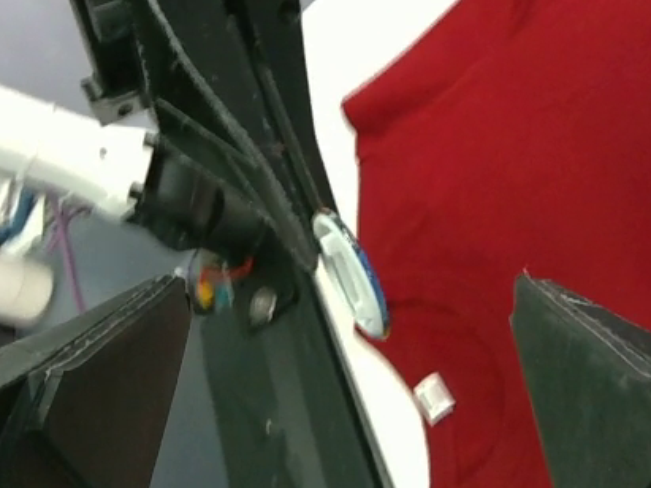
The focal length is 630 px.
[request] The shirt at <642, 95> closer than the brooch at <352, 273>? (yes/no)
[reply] no
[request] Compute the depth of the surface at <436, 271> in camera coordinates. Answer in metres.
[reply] Looks like 0.477 m.
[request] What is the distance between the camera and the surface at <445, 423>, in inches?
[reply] Roughly 17.0 in from the viewpoint.
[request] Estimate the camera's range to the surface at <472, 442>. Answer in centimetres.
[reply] 41.4 cm, roughly.
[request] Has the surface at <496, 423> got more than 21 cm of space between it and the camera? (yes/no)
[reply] yes
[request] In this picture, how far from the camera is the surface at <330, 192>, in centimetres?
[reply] The camera is 20.0 cm from the surface at <330, 192>.
